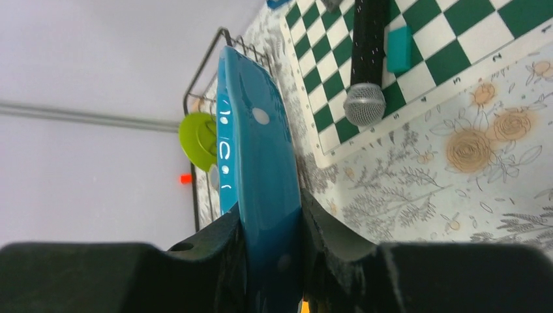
Is the glittery microphone at column 365, row 102 down or up from the teal block at column 400, row 40 as it appears in the image?

down

The gripper's maximum opening is 0.05 m. Is the teal block at column 400, row 40 too wide to go between the fingers?

No

